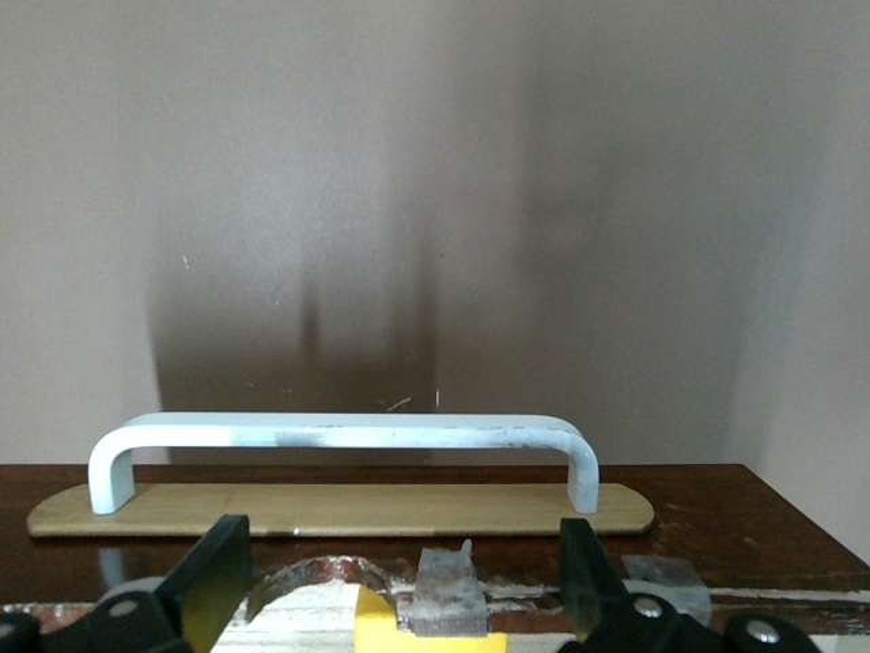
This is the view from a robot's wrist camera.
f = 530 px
Which gripper-frame move puts the fingers right at the handle seen at (339, 431)? No need to be exact.
=> left 0.03 metres / up 0.02 metres / forward 0.03 metres
Please find the distance between the block seen at (375, 623) and the gripper's fingertips. No need to be exact.
=> about 0.03 metres
